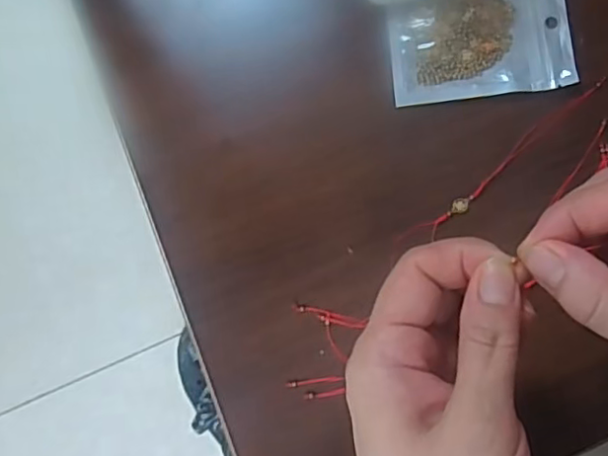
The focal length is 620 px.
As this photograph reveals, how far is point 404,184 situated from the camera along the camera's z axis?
35.0 centimetres

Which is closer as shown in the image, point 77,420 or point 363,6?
point 363,6

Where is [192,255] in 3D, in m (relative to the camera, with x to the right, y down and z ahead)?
(-0.058, 0.013, 0.372)

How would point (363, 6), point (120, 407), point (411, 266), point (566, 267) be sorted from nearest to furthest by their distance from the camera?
1. point (566, 267)
2. point (411, 266)
3. point (363, 6)
4. point (120, 407)

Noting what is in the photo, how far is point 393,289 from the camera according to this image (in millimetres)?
231

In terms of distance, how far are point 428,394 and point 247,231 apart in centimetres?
18.1

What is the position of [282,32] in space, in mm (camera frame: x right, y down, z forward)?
(-12, -120, 378)

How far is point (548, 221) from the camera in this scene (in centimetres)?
21.2

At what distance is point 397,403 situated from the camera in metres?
0.211

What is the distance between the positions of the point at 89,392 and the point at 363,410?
0.648 meters

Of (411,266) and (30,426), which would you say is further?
(30,426)

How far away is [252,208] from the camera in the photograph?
0.372 m

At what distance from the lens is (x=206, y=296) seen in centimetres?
36.7

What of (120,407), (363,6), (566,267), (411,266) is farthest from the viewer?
(120,407)

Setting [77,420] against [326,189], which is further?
[77,420]

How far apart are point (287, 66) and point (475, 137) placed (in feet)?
0.397

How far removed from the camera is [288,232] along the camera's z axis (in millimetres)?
367

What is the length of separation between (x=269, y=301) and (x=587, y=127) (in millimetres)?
206

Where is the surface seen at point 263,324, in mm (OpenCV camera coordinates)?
(-20, 51, 360)

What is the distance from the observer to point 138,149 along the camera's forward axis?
0.388 meters

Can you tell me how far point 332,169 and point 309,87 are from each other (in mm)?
52

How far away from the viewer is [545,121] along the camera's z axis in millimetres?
333

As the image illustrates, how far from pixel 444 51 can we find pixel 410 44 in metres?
0.021
